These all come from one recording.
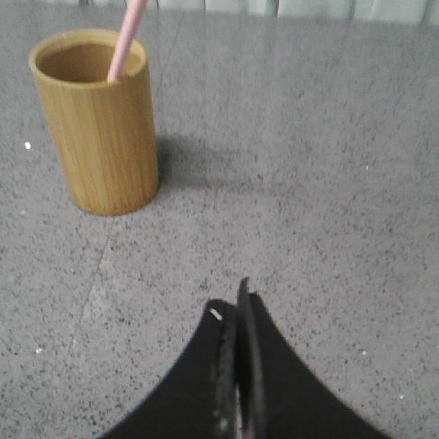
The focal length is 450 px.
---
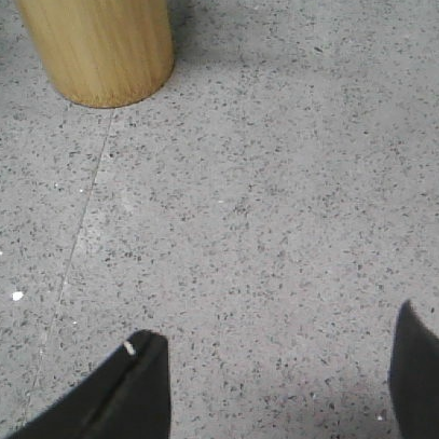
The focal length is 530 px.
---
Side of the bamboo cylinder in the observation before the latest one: left.
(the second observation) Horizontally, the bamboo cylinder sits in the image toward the left.
